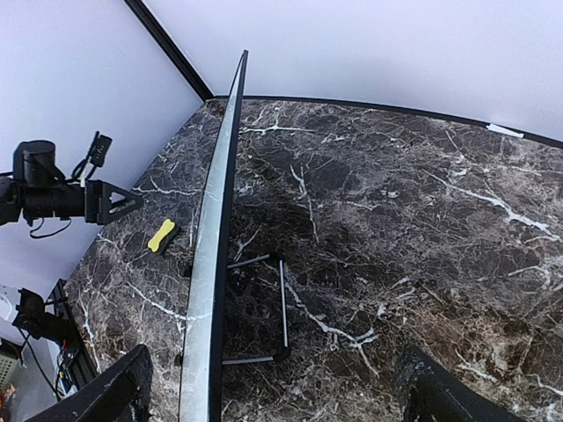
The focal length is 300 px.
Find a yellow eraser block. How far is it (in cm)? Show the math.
Pixel: (167, 228)
Edges: (150, 250), (171, 221)
Apparent size = √((171 − 150)² + (250 − 221)²) = 36 px
True size ≈ 6.9 cm
Depth = focal length × true size ÷ apparent size = 300 × 6.9 ÷ 36 = 57.5 cm
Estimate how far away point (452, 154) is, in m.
0.387
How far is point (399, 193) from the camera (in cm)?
39.5
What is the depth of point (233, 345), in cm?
38.0
